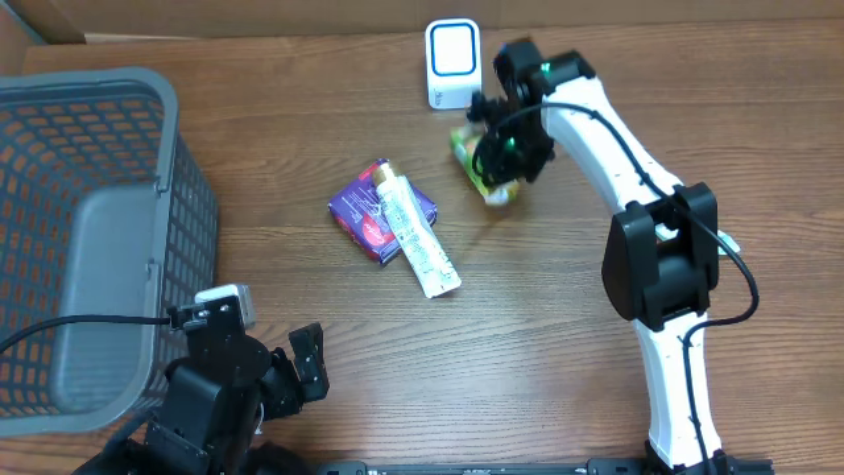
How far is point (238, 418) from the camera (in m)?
0.432
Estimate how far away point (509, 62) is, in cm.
74.9
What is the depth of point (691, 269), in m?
0.572
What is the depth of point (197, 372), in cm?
40.1
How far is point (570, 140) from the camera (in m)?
0.640
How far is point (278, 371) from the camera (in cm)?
53.3
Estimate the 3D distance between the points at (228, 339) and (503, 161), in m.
0.477
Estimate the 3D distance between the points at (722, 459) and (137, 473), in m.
0.588
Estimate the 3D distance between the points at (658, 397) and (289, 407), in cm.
38.6
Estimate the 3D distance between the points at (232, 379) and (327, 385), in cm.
16.0
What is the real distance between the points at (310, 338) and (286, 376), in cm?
4.0
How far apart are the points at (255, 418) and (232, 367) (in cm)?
10.4
